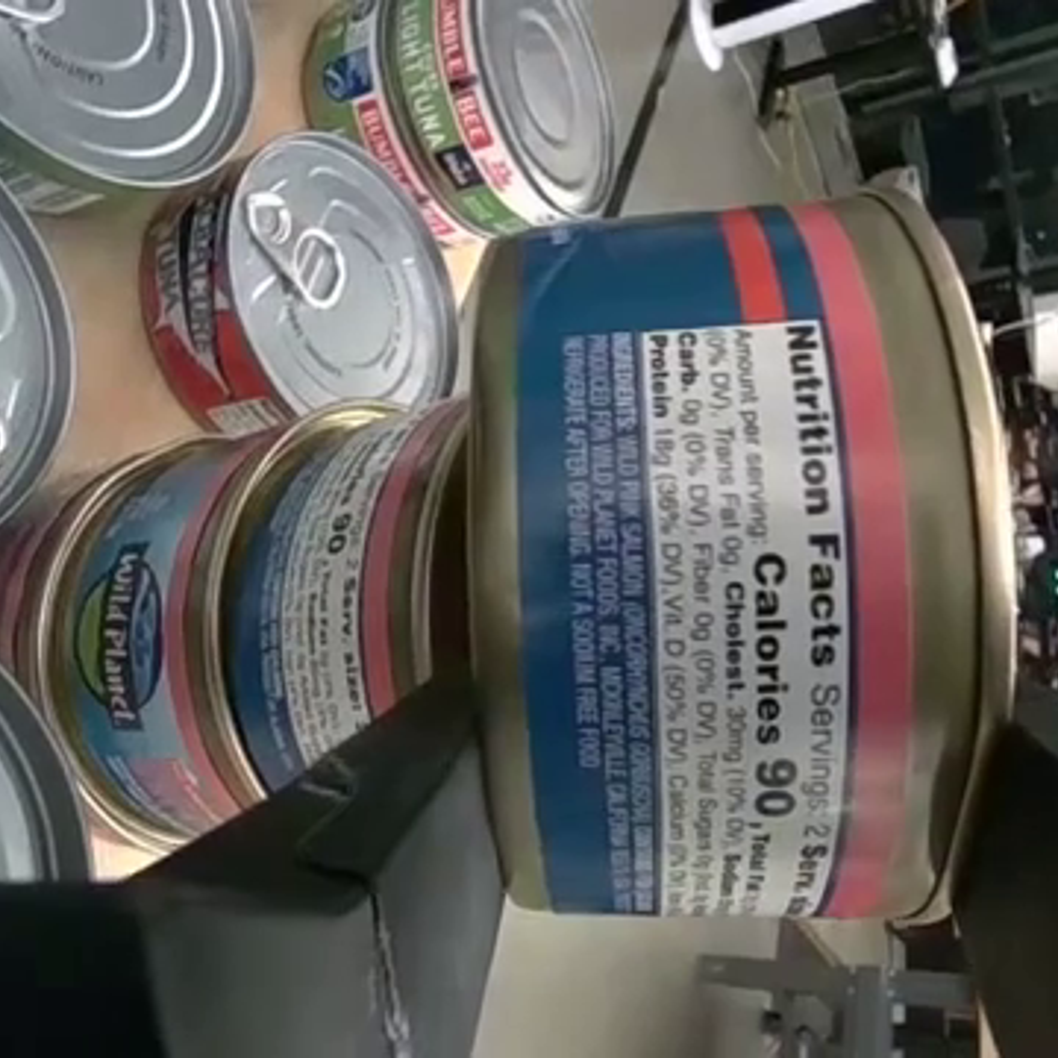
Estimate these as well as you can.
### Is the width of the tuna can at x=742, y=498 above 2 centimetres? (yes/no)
yes

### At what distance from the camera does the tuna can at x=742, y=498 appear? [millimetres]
82

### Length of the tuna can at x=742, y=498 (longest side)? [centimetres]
6.9

